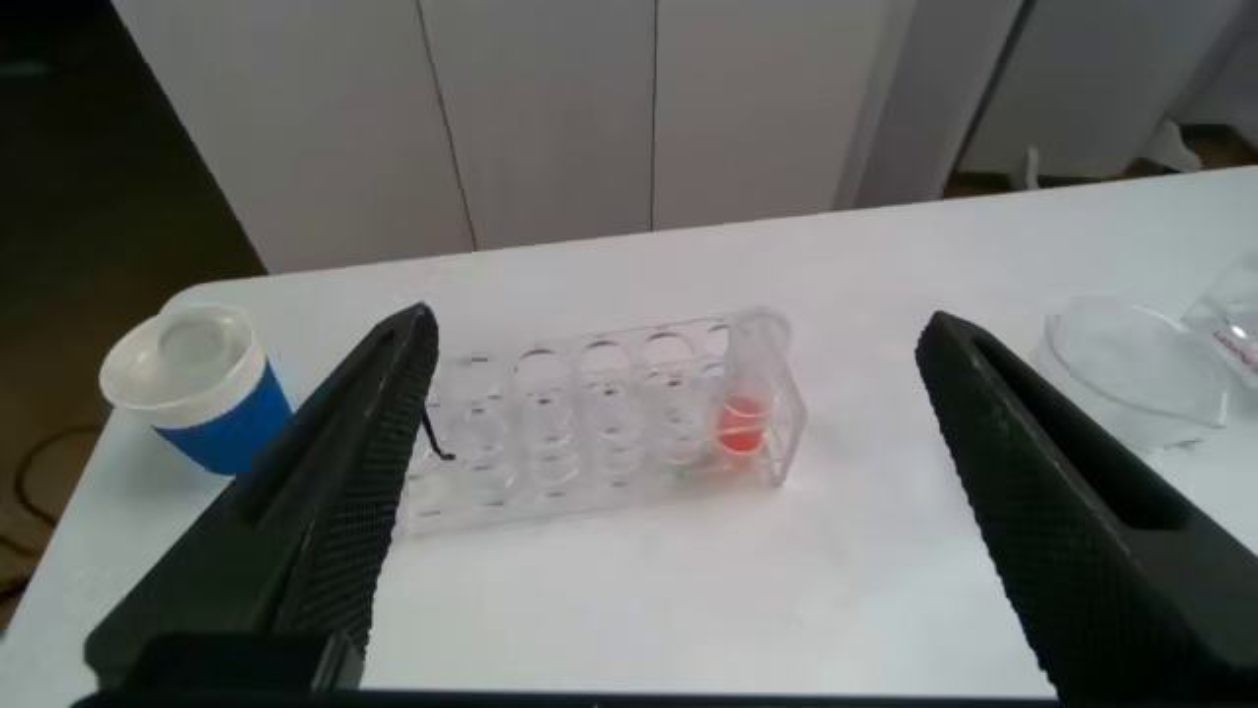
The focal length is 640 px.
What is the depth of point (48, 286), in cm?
171.0
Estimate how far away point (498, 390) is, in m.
0.355
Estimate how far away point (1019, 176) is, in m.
1.661
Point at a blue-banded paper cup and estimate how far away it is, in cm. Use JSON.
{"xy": [185, 372], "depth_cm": 34.9}
